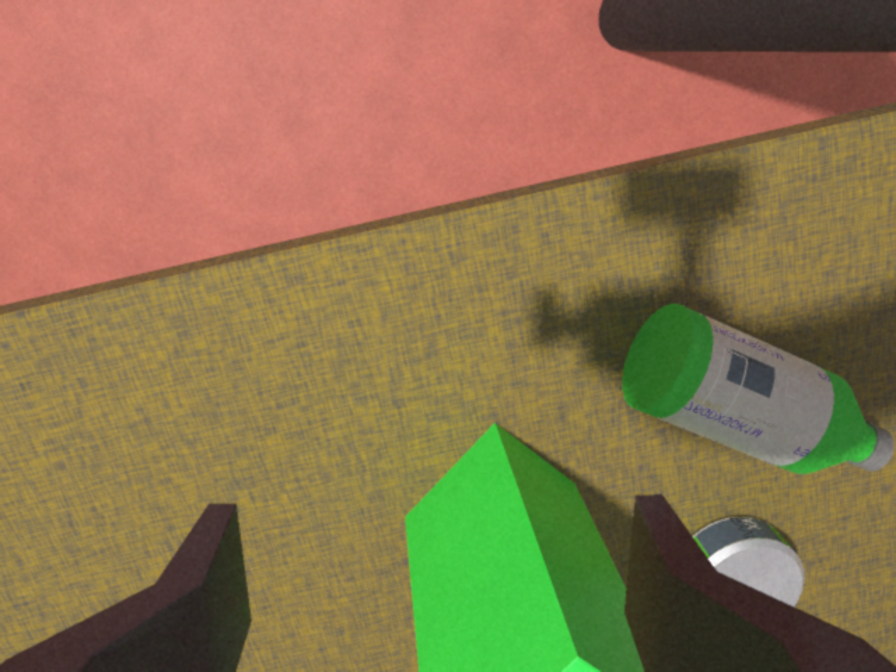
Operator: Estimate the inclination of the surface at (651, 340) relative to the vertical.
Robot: About 0 degrees
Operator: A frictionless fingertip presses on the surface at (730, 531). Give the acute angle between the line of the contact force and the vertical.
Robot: About 90 degrees
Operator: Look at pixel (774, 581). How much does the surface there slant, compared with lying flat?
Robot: About 0 degrees
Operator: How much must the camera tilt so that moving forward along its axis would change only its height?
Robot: About 21 degrees
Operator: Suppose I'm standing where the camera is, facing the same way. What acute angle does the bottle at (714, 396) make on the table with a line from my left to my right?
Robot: About 25 degrees
